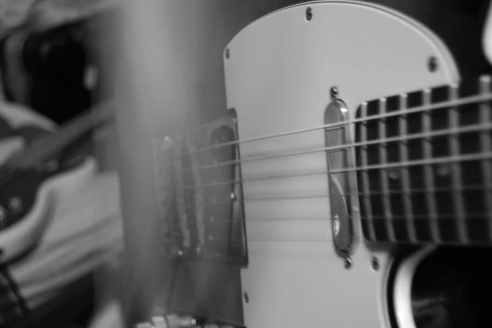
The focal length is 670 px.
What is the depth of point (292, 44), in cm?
30.7
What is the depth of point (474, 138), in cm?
22.6
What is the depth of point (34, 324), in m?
0.374
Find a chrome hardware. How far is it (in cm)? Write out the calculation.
Location: (339, 178)
Edge pixels: (334, 87), (346, 266)
Apparent span = sqrt((346 - 334)^2 + (266 - 87)^2) = 179 px
Actual span ≈ 7.5 cm
Depth = focal length * actual span / apparent span = 670 * 7.5 / 179 = 28.1 cm
